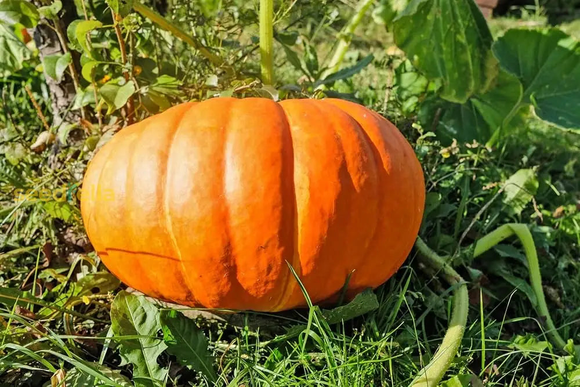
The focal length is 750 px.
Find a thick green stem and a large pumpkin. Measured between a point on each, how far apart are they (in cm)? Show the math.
Thick green stem: pixel (531, 267), depth ≈ 97.8 cm
Large pumpkin: pixel (254, 202), depth ≈ 78.5 cm
Difference in the image plane ≈ 36.4 cm
Depth difference = 97.8 - 78.5 = 19.3 cm
Distance = √(difference in the image plane² + depth difference²) = √(36.4² + 19.3²) = 41.2 cm
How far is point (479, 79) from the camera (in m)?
1.20
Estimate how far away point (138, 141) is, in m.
0.83
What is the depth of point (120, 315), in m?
0.83
